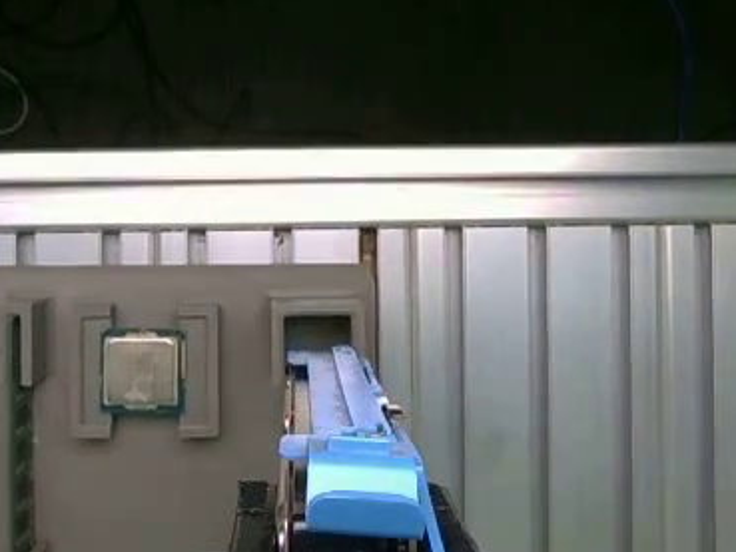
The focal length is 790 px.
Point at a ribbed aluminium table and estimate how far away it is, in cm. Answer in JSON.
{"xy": [659, 423], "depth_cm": 37.3}
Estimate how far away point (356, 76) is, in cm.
120.8
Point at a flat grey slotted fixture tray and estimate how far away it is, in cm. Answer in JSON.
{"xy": [142, 521], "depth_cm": 35.8}
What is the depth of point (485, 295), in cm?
37.2
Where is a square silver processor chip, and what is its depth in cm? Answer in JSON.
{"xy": [142, 373], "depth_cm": 34.7}
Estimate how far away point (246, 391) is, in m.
0.360
